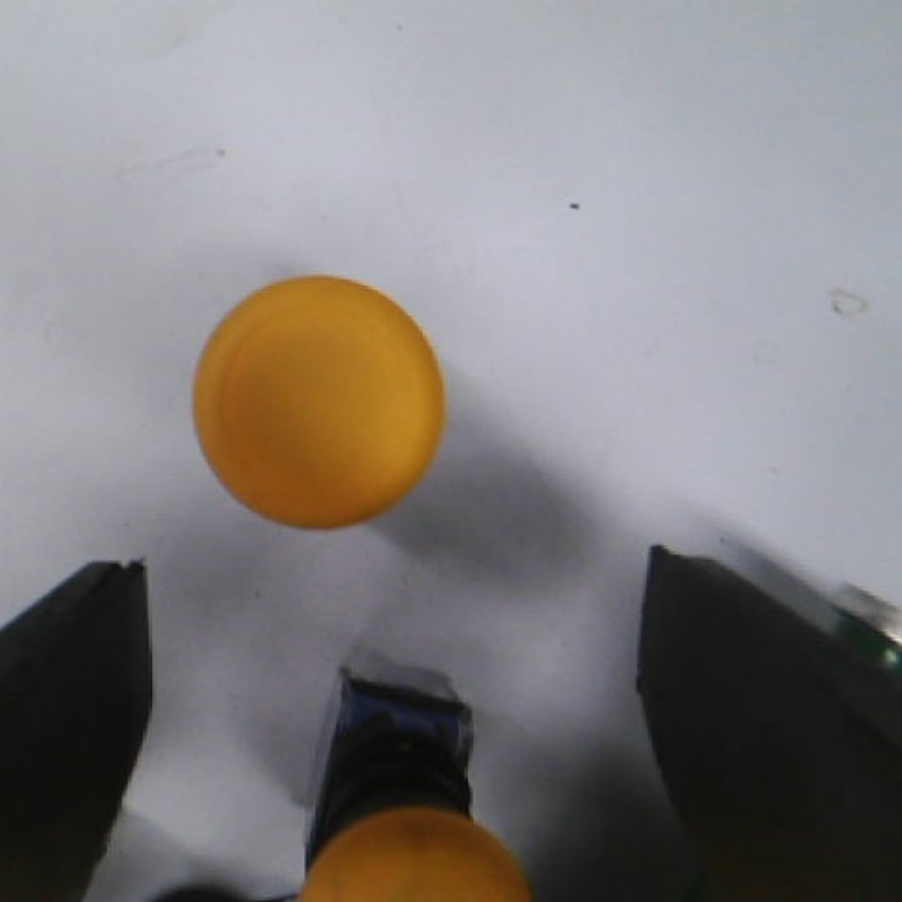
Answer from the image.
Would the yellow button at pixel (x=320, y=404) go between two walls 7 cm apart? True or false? True
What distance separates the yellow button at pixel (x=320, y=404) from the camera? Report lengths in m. 0.137 m
